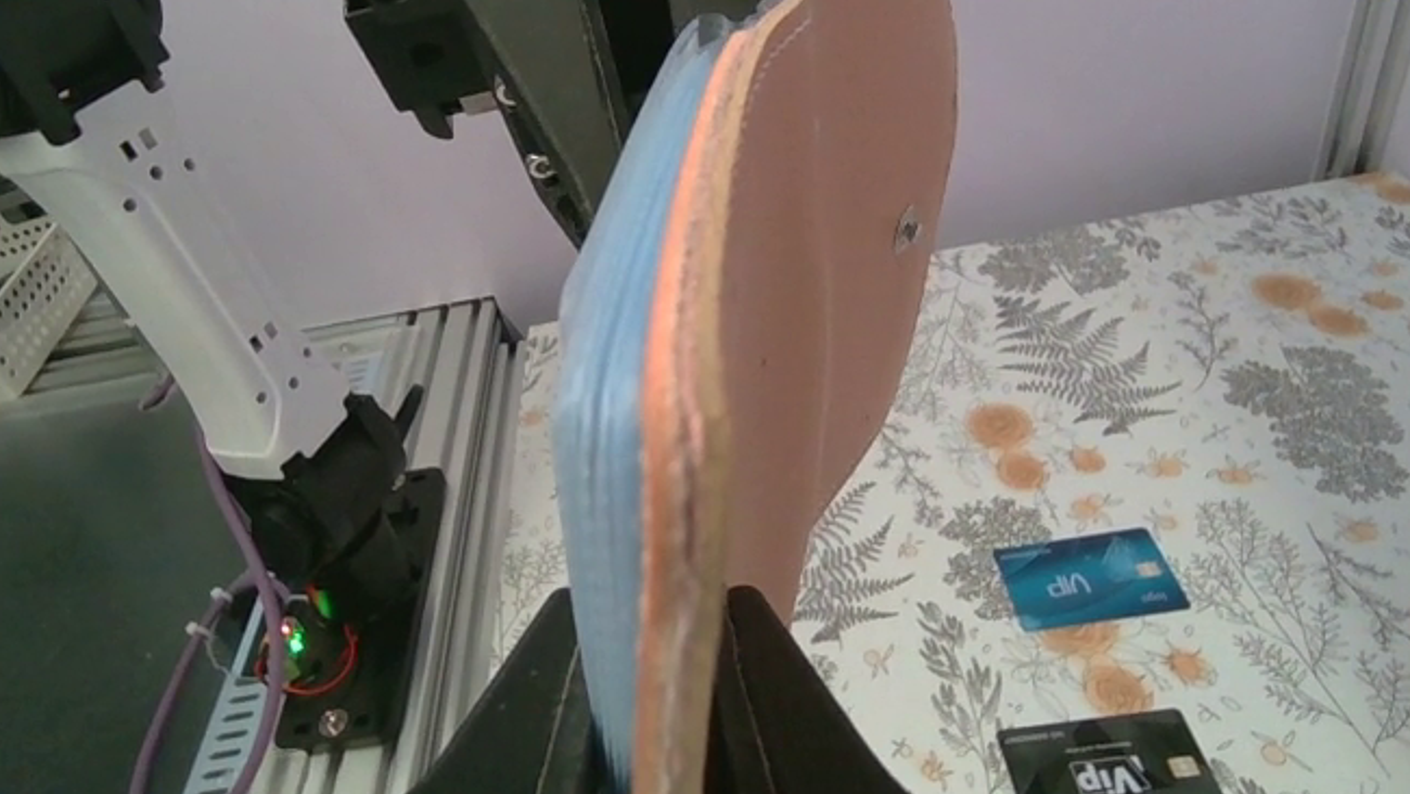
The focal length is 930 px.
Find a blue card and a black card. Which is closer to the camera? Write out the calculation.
Blue card: at (1081, 580), depth: about 49.7 cm
Black card: at (1113, 764), depth: about 42.0 cm
Compare the depths: 42.0 < 49.7
Closer to the camera: black card
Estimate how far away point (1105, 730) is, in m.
0.434
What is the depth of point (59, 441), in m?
0.781
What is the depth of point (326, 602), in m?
0.537
